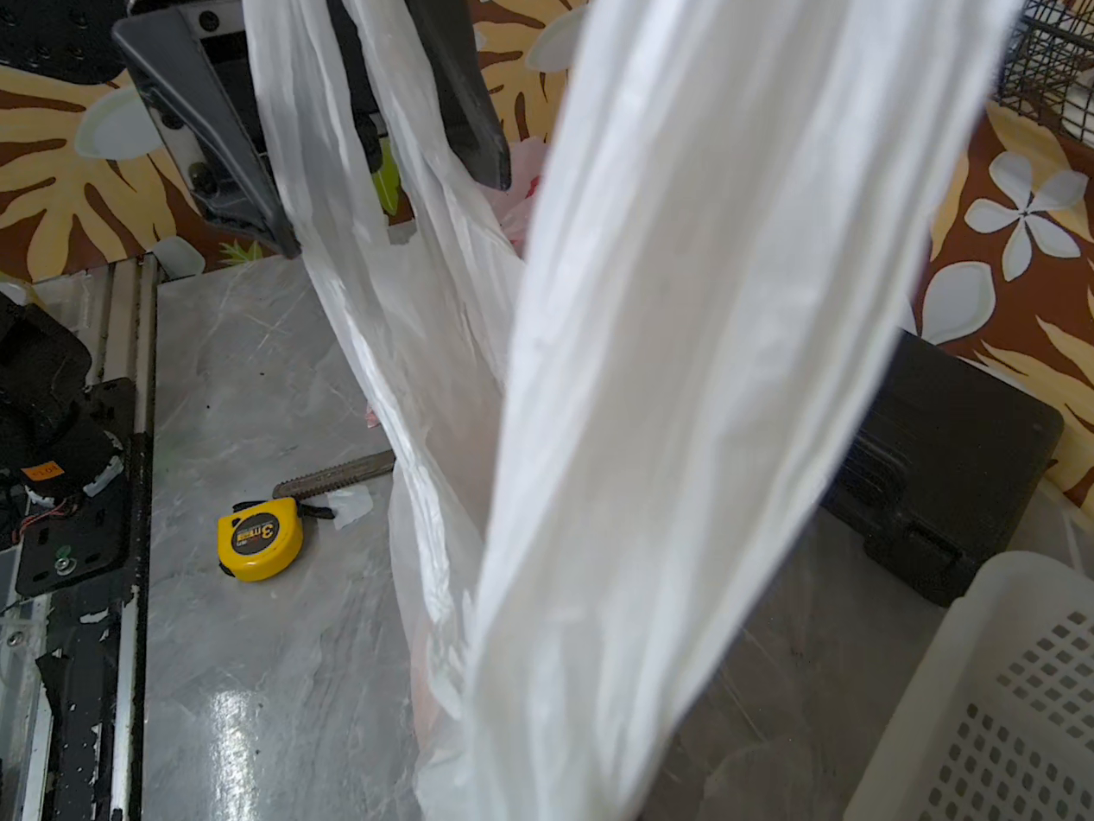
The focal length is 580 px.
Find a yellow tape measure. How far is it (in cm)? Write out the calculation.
Location: (261, 534)
Edge pixels: (252, 506), (269, 577)
Size in pixels = sqrt((269 - 252)^2 + (577 - 506)^2) = 73 px
Real size: about 5.6 cm
Distance from the camera = focal length * real size / size in pixels = 580 * 5.6 / 73 = 44.5 cm
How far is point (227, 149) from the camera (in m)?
0.17
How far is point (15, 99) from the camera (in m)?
0.56
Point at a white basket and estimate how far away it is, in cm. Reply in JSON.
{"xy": [1084, 765], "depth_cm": 36.1}
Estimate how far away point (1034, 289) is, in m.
0.50
